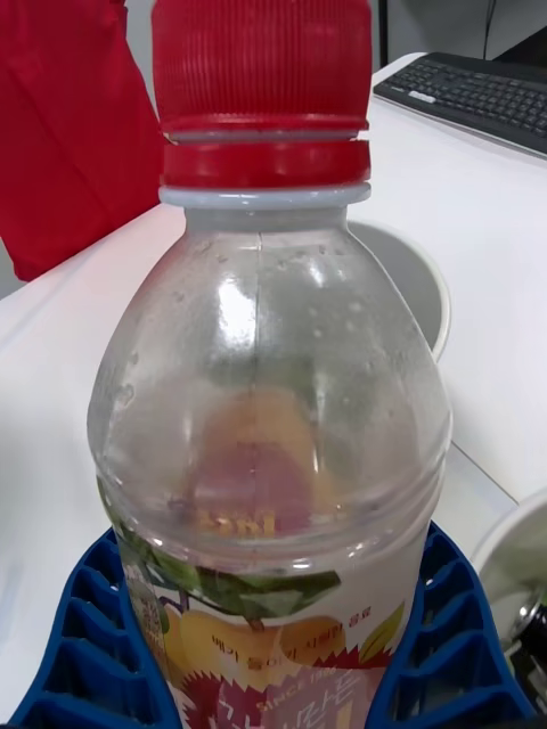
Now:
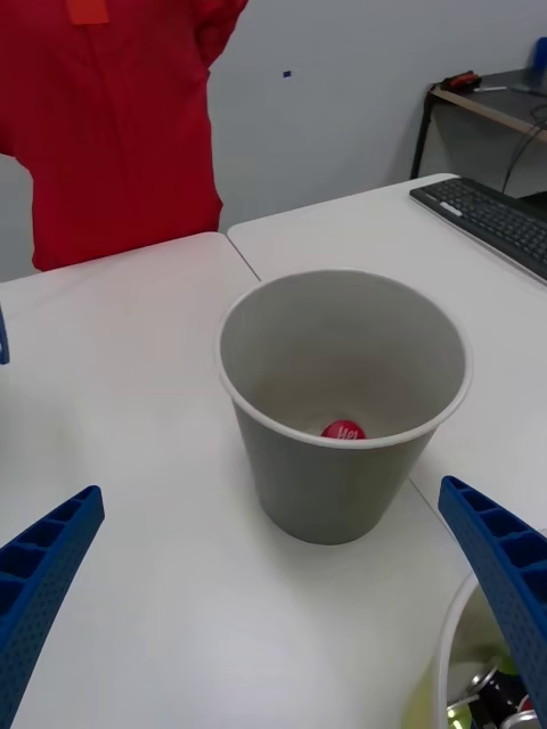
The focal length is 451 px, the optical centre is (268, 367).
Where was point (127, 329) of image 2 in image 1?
[113, 328]
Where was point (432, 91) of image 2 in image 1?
out of view
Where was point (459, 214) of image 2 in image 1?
[432, 101]
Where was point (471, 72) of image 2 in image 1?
out of view
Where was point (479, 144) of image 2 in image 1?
out of view
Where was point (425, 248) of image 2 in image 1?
[401, 152]
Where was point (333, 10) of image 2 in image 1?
out of view
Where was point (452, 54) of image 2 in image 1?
out of view
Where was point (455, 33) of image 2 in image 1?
out of view
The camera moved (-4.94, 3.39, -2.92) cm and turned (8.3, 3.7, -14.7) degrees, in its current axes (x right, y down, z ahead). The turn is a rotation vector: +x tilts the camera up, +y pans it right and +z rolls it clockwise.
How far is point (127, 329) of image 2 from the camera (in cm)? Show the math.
Same point in image 1: (113, 328)
Lens distortion: small
With the camera's turn undone = (113, 328) rotated by (-8.3, -3.7, 14.7) degrees = (88, 350)
Parallax in x = 88 - 127 = -39 px
Pixels from centre = 88 - 268 = -180 px
Depth = (focal length · move right - pixels from centre · move ahead) / parallax = (451 · (-4.94) - (-180) · (-2.92)) / (-39) = (-2227.94 - 525.6) / (-39) = -2753.54 / (-39) = 70.6 cm
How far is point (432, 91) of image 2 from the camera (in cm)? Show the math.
Same point in image 1: out of view, so can't triangulate
Depth by eye ≈ 184.0 cm
